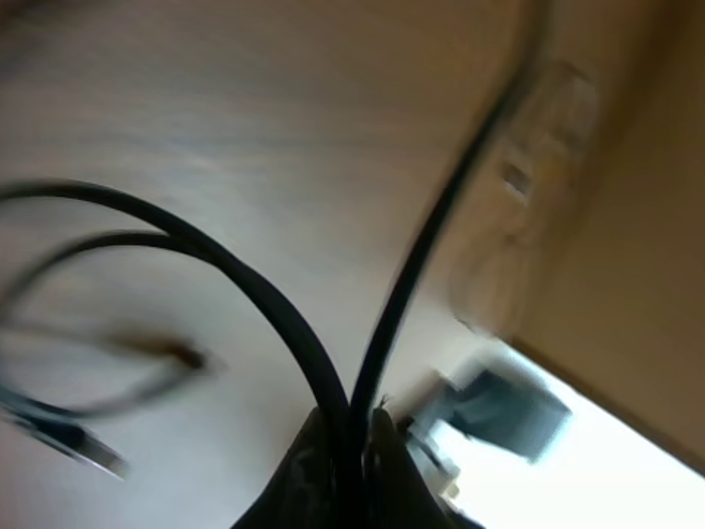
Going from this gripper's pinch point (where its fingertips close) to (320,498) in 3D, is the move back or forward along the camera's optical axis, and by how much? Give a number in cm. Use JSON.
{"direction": "back", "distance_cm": 3.4}

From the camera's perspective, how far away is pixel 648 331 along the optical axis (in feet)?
2.477

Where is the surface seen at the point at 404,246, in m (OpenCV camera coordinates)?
(0.034, -0.012, 0.315)

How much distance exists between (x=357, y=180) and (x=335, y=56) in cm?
6.6

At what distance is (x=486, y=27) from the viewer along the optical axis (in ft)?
0.844

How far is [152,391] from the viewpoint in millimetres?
197

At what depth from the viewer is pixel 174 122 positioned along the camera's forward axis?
145 mm

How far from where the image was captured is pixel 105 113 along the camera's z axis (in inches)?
5.05

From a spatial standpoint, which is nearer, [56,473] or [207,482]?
[56,473]

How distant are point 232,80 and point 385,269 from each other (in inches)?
7.10

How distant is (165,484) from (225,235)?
140 millimetres

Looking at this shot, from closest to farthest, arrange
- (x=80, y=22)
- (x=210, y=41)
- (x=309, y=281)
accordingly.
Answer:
(x=80, y=22)
(x=210, y=41)
(x=309, y=281)

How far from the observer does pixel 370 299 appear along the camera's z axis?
1.036ft

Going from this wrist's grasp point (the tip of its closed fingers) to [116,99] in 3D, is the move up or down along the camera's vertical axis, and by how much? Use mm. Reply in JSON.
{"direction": "up", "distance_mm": 78}

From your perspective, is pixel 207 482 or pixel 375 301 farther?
pixel 375 301

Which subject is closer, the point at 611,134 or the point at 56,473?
the point at 56,473

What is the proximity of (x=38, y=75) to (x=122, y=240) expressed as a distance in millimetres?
54

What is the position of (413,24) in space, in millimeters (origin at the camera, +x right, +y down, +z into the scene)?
(27, -106, 209)

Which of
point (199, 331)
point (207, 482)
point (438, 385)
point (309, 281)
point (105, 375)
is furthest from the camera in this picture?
point (438, 385)

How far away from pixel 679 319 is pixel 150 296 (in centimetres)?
80.2

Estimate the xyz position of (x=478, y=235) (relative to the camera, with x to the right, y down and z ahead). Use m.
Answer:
(0.111, -0.025, 0.422)

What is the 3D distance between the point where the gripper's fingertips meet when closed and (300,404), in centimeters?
22.9

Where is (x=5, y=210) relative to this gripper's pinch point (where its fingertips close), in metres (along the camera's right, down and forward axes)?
(-0.089, -0.048, 0.026)

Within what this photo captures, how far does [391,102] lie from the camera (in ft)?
0.735

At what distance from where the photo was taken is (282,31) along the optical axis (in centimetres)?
15.8

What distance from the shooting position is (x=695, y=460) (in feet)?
2.468

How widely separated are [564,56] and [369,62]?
0.798 ft
